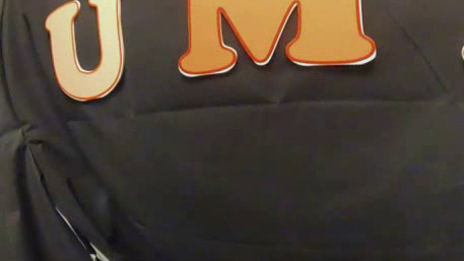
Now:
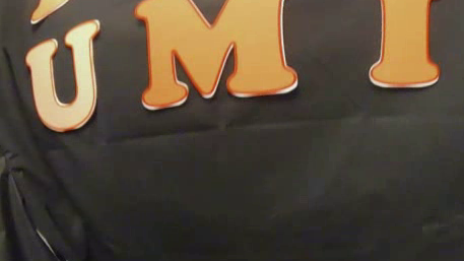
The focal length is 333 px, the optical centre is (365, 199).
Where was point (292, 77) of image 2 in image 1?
[370, 47]
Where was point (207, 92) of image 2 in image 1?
[261, 59]
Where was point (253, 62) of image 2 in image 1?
[321, 26]
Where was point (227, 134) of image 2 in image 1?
[283, 110]
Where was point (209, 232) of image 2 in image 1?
[253, 220]
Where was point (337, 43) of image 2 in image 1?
[426, 11]
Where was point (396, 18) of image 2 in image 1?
out of view
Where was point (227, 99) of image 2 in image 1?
[286, 68]
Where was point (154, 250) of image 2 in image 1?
[188, 234]
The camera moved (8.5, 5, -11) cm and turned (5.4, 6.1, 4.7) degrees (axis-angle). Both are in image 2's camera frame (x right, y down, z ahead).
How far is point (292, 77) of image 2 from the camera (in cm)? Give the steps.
Match in image 1: (370, 47)
Lens distortion: too large to triangulate
Depth ~ 67.8 cm
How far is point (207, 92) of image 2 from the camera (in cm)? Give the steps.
Match in image 1: (261, 59)
Lens distortion: too large to triangulate
Depth ~ 66.3 cm
